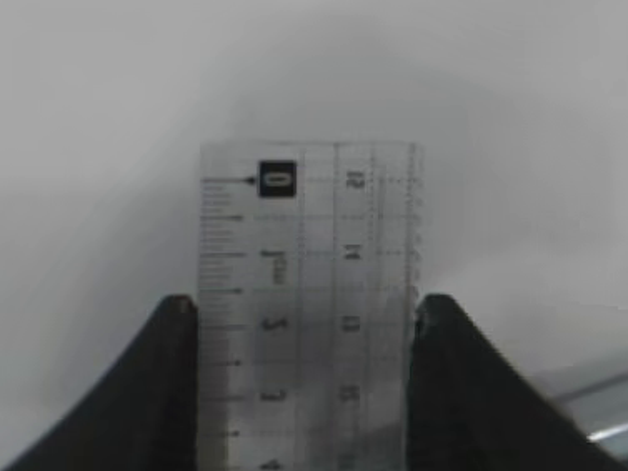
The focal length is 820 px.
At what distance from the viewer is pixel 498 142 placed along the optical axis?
125mm

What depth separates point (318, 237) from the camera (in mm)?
109

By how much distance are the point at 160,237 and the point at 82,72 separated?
0.03m

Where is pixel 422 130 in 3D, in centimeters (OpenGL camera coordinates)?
(1.7, 1.6, -12.4)

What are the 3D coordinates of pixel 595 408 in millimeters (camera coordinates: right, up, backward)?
(45, -27, -135)

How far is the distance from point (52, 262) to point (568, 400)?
85mm

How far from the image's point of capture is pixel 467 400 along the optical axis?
0.293 feet

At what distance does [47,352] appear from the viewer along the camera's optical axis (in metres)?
0.13

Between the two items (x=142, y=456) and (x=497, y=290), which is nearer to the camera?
(x=142, y=456)

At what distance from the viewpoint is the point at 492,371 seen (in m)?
0.10

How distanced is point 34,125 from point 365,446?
0.218 ft

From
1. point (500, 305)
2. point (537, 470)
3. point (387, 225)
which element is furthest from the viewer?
point (500, 305)

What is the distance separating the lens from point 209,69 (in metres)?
0.12

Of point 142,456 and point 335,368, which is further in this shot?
point 335,368

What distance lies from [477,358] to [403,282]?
19mm

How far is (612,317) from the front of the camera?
13.4 cm

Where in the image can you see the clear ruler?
(307, 345)

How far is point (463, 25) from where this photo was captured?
120mm
